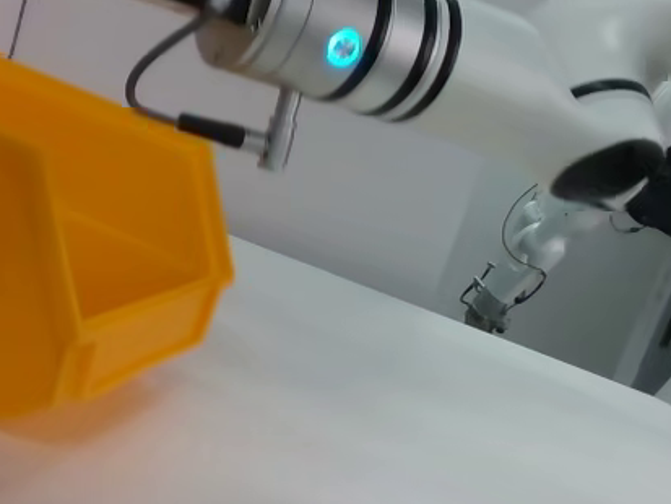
Question: Find which of pixel column 241, row 430 and pixel column 7, row 337 lies farther from the camera.
Answer: pixel column 241, row 430

Question: Say the depth of pixel column 618, row 421. Use inches.
Answer: 26.3 in

Question: Pixel column 340, row 314 and pixel column 125, row 342: which of them is farther from the lens?
Answer: pixel column 340, row 314

